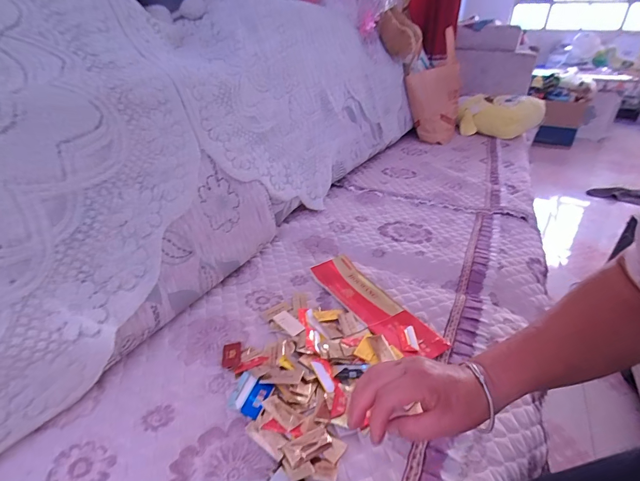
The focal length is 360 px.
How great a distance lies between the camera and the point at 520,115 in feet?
6.086

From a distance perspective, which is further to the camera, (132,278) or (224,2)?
(224,2)

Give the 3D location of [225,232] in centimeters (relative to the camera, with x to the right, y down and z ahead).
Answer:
(-16.4, -1.3, 62.1)

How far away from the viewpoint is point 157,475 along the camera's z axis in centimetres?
37.6

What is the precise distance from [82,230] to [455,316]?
1.834ft

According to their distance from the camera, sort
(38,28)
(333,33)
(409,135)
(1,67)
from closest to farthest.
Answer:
(1,67), (38,28), (333,33), (409,135)

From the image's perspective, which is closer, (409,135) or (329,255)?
(329,255)

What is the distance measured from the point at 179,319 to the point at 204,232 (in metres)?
0.143

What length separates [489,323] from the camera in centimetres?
59.6

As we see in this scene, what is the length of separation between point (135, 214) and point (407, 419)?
1.321ft

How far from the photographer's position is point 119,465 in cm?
38.3

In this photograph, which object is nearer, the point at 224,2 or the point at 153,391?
the point at 153,391

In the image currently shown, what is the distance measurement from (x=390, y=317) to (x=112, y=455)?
16.48 inches

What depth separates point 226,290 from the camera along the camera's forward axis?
0.648 m

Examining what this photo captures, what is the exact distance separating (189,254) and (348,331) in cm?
27.5

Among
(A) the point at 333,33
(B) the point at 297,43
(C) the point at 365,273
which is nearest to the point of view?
(C) the point at 365,273

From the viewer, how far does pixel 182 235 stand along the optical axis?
54.1cm

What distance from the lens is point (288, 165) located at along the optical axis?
837 mm

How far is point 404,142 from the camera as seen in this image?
1694 millimetres

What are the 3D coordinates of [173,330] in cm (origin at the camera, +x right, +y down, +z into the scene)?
(-22.7, 14.0, 55.5)

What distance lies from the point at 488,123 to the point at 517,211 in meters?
1.090

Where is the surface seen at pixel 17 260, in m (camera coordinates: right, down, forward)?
(-0.304, 0.020, 0.360)

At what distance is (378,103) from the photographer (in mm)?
1429
